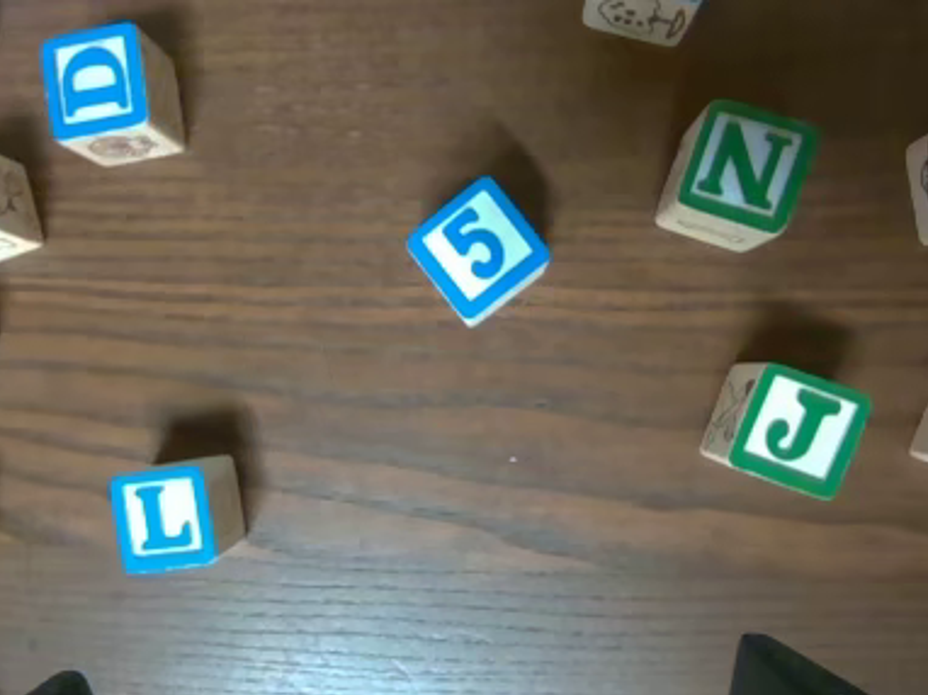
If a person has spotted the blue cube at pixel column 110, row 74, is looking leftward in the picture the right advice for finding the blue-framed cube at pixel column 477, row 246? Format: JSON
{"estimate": "no"}
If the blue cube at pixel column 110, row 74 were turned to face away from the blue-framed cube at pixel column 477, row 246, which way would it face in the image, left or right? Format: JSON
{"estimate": "left"}
